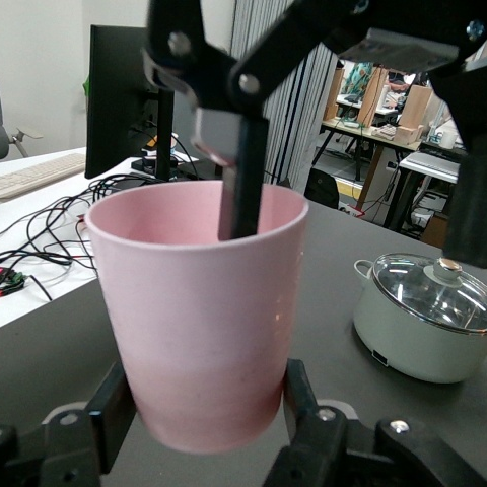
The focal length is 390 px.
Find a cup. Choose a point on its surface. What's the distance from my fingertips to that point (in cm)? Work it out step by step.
Where the fingertips would meet: pixel (209, 396), depth ≈ 16.4 cm
Cup: pixel (201, 316), depth ≈ 9.7 cm
Forward = object depth - fingertip depth = 9.7 - 16.4 = -6.7 cm
Right of the fingertips ≈ 0.2 cm
Down from the fingertips ≈ -4.6 cm
Distance = √(forward² + right² + down²) = √((-6.7)² + 0.2² + (-4.6)²) = 8.1 cm
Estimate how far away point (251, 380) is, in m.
0.12
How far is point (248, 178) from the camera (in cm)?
11.7
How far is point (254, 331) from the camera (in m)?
0.10
